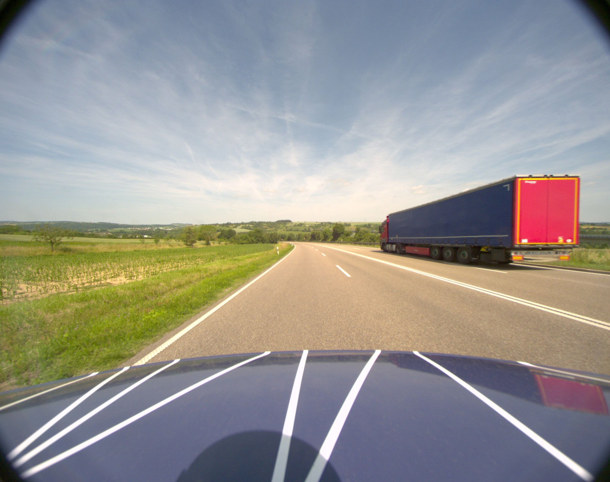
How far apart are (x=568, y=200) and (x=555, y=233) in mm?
1109

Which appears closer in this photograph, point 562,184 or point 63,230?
point 562,184

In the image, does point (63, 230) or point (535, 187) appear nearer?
point (535, 187)

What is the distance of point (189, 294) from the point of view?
699cm

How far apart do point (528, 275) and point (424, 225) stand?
7.25 m

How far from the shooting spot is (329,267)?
41.6 ft

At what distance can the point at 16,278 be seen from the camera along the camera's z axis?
36.3 feet

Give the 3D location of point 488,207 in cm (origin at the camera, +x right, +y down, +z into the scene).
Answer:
(859, -167, 1009)

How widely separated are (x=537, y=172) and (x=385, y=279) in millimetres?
6747

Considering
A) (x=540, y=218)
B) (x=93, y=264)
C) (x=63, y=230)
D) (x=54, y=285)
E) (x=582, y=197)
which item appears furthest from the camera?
(x=63, y=230)

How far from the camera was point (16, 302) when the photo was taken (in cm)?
707

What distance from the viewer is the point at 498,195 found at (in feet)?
31.4

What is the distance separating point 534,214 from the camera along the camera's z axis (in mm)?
8024

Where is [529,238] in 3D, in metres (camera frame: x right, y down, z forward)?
(8.58, -0.19, 8.23)

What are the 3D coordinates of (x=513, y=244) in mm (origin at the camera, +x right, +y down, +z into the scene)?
(8571, 64, 8867)

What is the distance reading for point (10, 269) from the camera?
13842mm

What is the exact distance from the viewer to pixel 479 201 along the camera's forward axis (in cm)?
1065

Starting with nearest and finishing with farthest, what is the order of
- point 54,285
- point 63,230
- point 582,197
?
point 582,197 < point 54,285 < point 63,230

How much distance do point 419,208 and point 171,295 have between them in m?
16.6

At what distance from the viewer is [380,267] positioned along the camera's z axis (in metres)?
11.9

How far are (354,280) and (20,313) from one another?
375 inches

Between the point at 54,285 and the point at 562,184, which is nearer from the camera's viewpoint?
the point at 562,184

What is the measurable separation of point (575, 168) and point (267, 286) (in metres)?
10.8
